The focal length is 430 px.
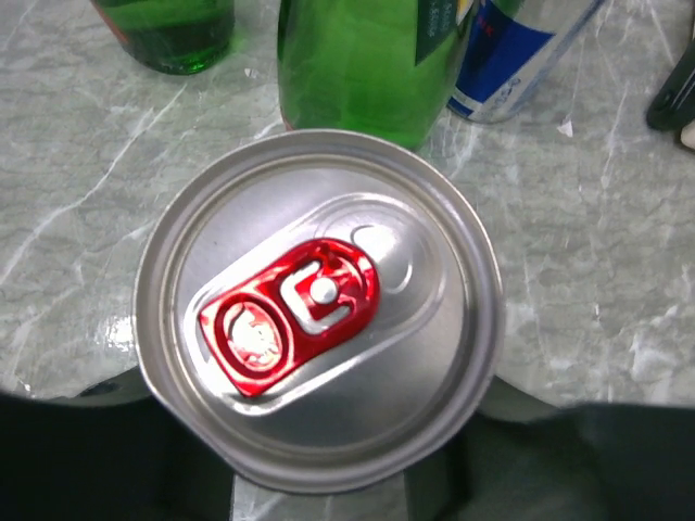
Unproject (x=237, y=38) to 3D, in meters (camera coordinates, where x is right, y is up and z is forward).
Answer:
(-0.059, 0.123, 0.230)

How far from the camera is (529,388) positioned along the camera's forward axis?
0.637 feet

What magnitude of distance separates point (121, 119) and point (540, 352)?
0.232m

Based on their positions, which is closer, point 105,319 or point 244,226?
point 244,226

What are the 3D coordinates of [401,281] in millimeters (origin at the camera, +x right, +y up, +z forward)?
(8, -3, 64)

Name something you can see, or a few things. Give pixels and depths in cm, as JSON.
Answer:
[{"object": "silver-and-blue can", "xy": [521, 55], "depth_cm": 18.3}, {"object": "slim silver can", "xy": [320, 309], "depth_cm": 6.0}]

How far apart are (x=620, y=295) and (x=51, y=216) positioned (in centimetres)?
27.6

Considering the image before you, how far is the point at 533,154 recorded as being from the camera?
0.756 feet

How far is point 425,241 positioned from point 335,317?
19 mm

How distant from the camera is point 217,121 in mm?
214

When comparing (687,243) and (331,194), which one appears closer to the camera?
(331,194)

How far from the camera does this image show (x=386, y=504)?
0.173 m

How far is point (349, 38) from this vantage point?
0.122m

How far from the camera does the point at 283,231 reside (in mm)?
66

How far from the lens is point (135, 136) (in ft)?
0.679

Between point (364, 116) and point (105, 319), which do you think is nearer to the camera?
point (364, 116)

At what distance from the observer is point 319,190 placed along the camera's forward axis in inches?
2.69

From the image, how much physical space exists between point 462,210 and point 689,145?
0.250 meters
